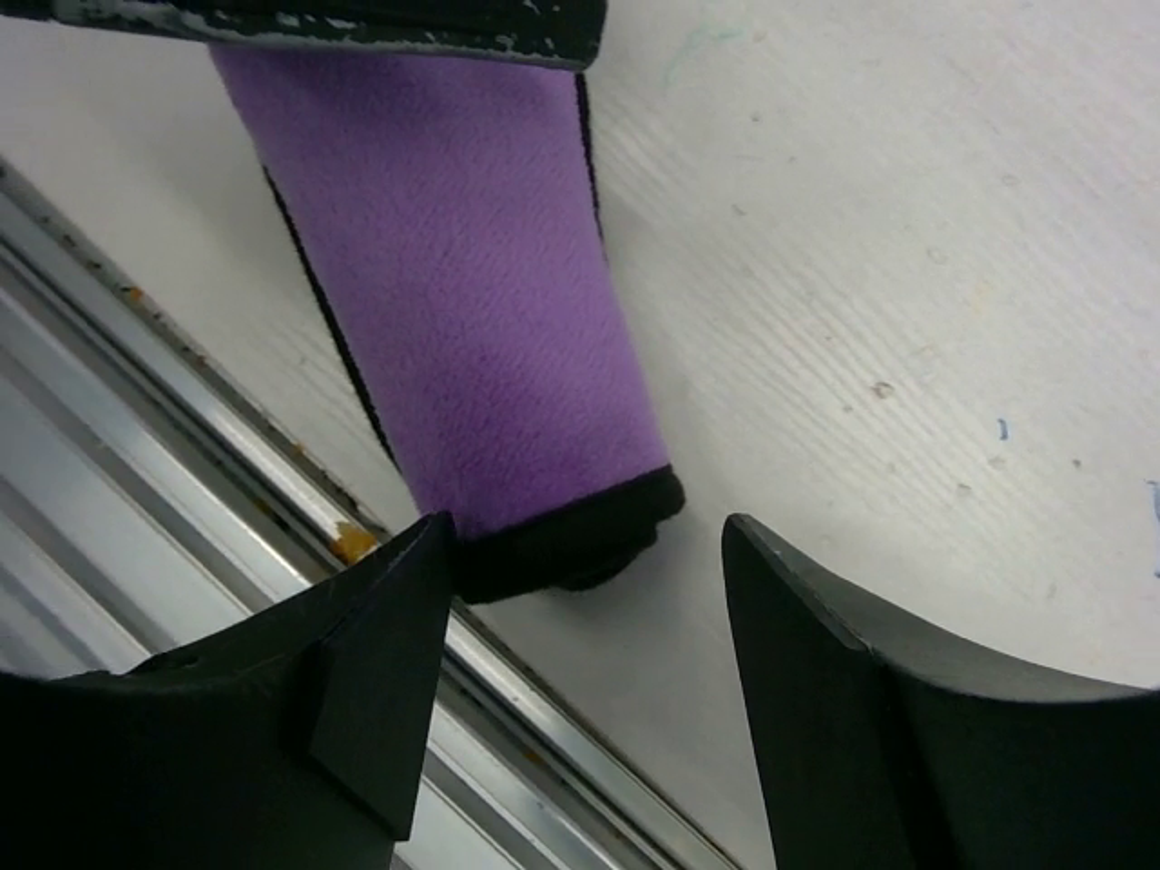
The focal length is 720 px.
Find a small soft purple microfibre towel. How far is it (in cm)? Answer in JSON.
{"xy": [432, 182], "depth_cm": 14.8}
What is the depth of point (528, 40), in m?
0.114
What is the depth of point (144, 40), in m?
0.196
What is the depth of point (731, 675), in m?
0.184
